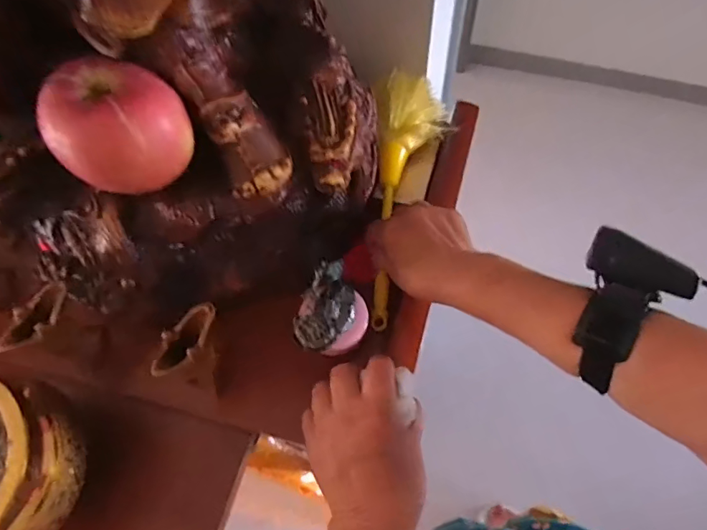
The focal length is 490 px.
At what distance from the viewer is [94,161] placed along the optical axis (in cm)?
30.6

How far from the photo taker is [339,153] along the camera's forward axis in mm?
353

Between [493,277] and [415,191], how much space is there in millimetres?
221

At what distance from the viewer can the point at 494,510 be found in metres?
1.07

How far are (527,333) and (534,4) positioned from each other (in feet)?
5.10

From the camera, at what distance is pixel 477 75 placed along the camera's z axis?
5.915ft

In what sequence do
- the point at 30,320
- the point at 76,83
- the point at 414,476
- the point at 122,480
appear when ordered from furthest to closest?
the point at 122,480, the point at 30,320, the point at 414,476, the point at 76,83

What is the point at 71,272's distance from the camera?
1.273 ft

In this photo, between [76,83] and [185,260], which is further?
[185,260]

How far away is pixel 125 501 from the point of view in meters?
0.47

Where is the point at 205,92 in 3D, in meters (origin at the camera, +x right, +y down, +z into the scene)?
(-0.094, -0.111, 0.327)

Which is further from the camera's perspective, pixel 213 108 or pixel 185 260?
pixel 185 260

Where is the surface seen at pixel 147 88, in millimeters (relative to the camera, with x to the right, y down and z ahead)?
(-122, -106, 307)

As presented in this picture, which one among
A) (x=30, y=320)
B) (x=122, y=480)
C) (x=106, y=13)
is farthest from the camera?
(x=122, y=480)

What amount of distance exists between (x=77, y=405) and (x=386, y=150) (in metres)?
0.38

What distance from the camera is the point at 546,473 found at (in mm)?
1212

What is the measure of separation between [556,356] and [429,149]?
0.960 feet

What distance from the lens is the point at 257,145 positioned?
34.6cm

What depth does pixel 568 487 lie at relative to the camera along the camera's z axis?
1180 mm

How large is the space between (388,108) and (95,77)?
0.28m

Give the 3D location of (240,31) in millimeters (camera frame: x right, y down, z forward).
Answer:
(-87, -185, 401)

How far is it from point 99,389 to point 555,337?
0.42m

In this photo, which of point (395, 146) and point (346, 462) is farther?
point (395, 146)
